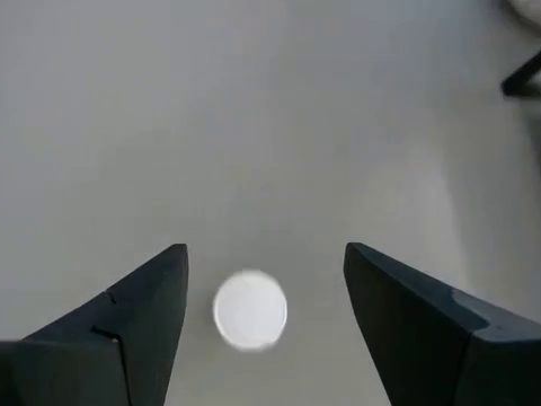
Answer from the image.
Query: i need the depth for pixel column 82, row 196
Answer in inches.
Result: 7.4in
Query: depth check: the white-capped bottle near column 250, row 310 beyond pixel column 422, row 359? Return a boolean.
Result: true
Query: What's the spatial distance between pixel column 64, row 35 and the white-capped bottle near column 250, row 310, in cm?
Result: 20.5cm
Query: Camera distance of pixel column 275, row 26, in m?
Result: 0.245m
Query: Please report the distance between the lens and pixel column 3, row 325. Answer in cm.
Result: 16.2cm
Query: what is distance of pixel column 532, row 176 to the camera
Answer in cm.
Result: 24.4cm
